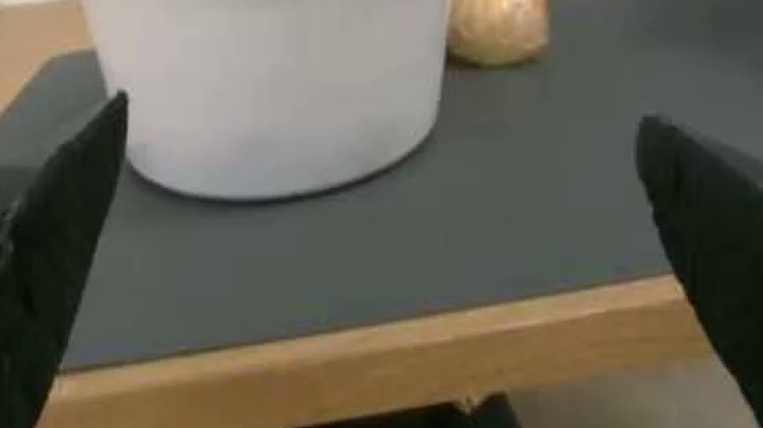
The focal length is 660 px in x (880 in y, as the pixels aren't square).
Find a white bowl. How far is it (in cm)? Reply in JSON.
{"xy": [272, 36], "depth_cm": 28.8}
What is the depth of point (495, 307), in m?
0.25
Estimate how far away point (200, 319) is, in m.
0.26
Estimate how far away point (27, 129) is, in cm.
43.7
